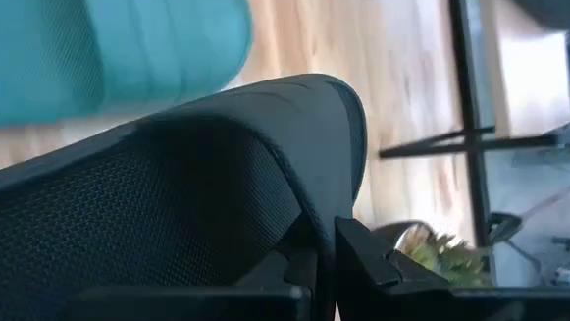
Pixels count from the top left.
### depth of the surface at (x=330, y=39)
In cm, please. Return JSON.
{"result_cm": 35.8}

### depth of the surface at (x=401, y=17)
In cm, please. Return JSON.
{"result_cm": 43.9}

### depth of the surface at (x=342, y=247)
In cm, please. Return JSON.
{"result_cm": 8.1}

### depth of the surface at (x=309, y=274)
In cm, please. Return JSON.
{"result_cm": 6.3}

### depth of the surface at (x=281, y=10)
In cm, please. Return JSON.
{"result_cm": 32.1}

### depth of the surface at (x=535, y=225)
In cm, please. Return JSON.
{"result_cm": 279.5}

